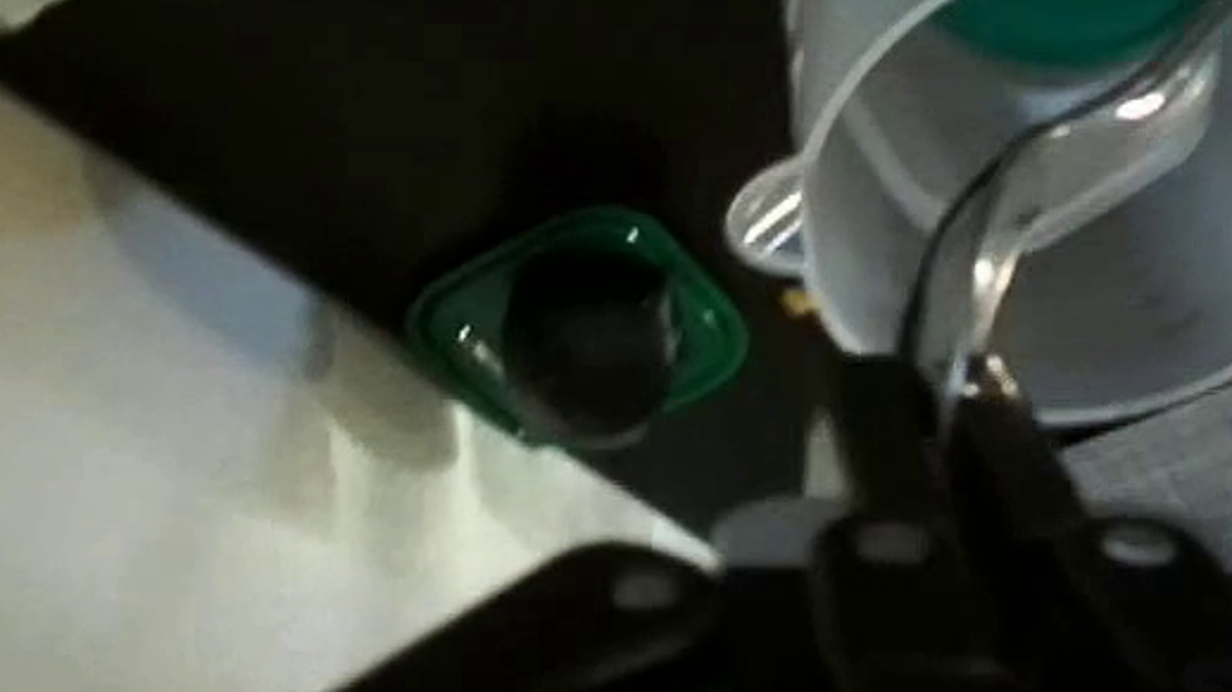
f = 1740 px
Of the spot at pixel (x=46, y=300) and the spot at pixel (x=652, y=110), the spot at pixel (x=46, y=300) is higher.
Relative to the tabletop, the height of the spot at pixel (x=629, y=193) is 0 inches.
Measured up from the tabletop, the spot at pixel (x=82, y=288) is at 2 inches.
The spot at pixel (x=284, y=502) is 3 inches above the tabletop.
